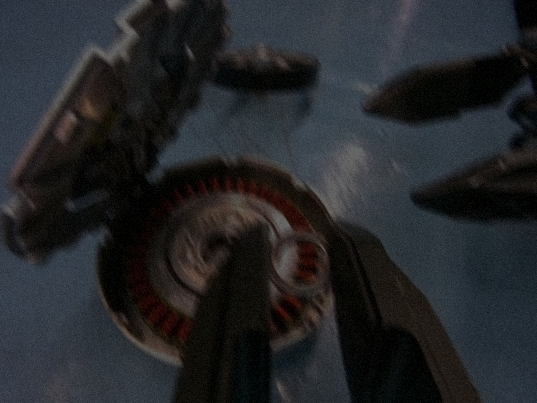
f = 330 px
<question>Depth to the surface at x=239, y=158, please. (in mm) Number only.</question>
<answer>160</answer>
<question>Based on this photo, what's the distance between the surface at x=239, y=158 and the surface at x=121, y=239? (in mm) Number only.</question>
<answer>64</answer>
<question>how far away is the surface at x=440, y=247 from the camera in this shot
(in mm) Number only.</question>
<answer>175</answer>
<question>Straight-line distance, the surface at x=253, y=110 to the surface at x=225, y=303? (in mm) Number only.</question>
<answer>197</answer>
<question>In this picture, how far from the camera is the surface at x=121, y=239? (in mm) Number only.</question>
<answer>134</answer>
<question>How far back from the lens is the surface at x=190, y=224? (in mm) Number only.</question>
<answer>140</answer>
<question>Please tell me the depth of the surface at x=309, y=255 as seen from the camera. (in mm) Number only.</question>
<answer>136</answer>
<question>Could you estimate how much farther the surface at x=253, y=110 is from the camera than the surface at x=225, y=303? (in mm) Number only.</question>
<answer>175</answer>
